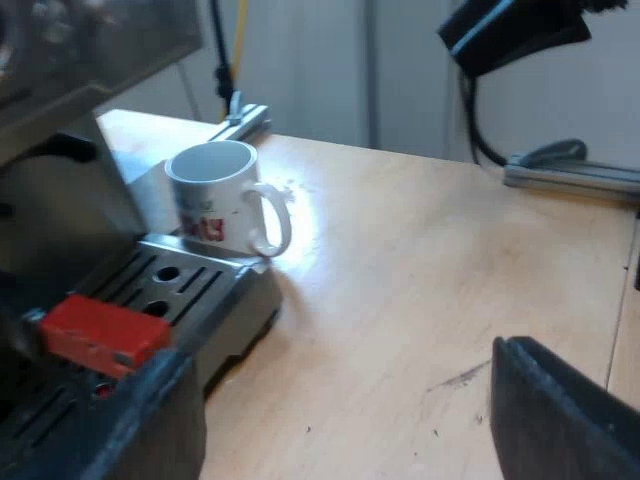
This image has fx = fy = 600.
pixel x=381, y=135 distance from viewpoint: 144.1 cm
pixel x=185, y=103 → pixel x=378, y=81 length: 48.9 cm
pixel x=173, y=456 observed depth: 10.2 cm
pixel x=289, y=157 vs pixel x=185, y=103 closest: Pixel x=289, y=157
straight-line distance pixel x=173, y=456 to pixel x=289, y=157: 65.8 cm
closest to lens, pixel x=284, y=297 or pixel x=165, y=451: Pixel x=165, y=451
